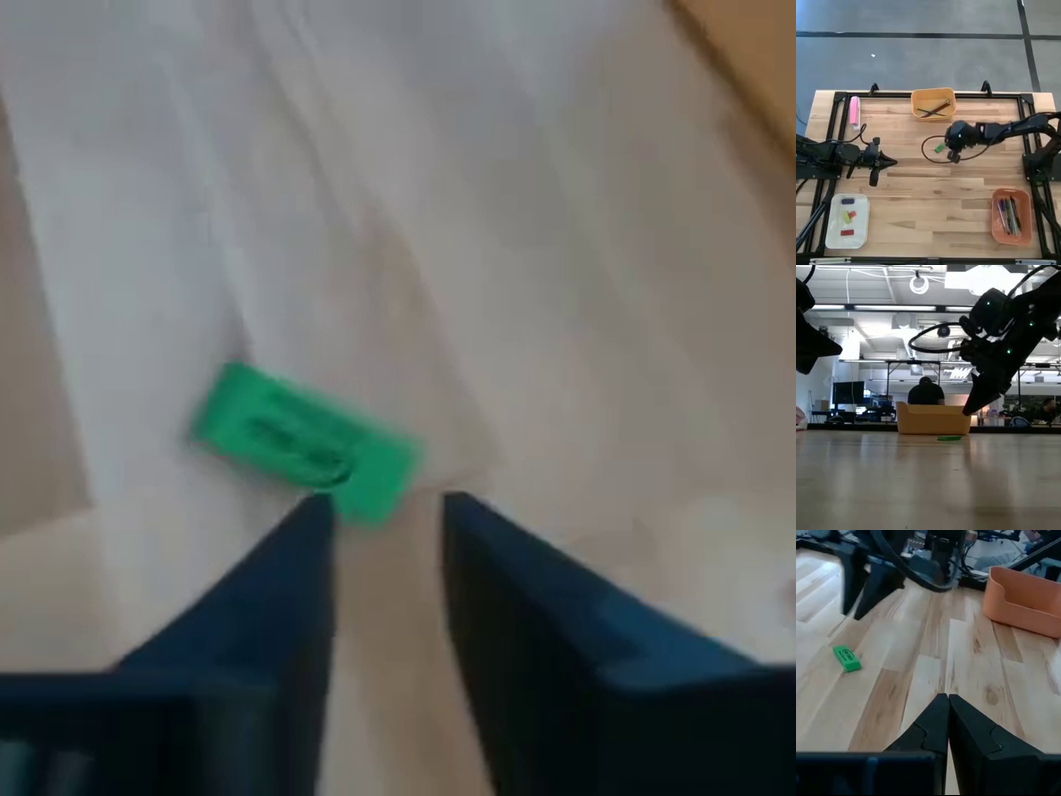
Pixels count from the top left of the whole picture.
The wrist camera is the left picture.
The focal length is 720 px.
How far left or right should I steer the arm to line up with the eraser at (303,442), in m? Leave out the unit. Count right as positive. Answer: -0.016
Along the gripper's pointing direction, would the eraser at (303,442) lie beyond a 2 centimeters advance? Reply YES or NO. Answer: YES.
